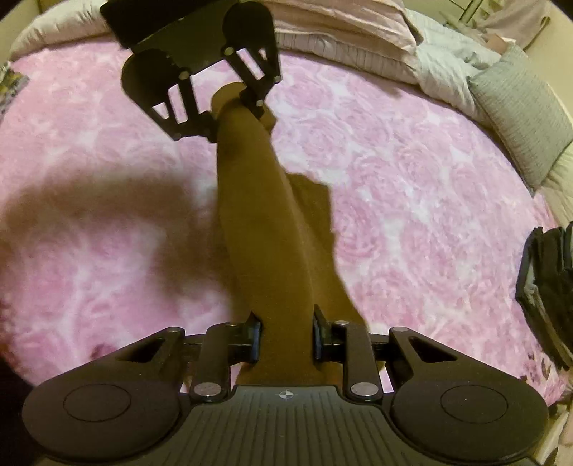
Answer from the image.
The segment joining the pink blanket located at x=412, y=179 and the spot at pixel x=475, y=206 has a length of 17.7cm.
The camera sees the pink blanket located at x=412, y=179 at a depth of 43.9cm.
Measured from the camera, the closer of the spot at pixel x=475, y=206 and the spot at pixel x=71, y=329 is the spot at pixel x=71, y=329.
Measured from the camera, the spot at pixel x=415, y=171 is 45.0cm away.
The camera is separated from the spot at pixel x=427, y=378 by 5.6cm.
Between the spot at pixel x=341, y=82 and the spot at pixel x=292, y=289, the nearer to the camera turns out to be the spot at pixel x=292, y=289.
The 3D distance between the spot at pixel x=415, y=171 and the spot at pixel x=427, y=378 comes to 48.1cm.
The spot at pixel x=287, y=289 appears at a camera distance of 11.9cm.
